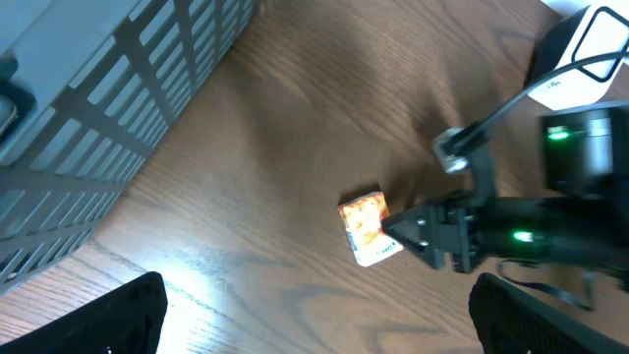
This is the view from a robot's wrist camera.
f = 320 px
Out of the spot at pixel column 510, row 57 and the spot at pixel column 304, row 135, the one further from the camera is the spot at pixel column 510, row 57.
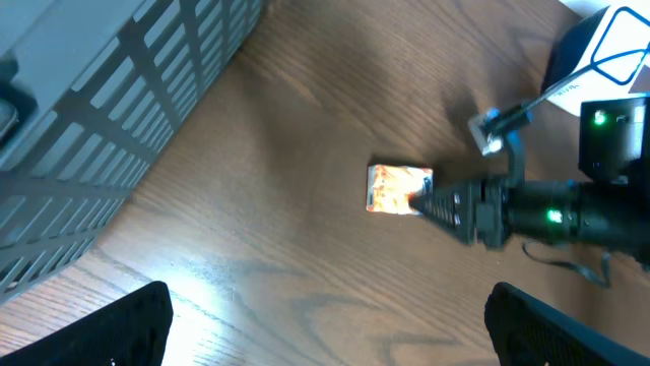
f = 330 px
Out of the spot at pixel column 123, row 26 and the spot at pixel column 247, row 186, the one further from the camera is the spot at pixel column 247, row 186.
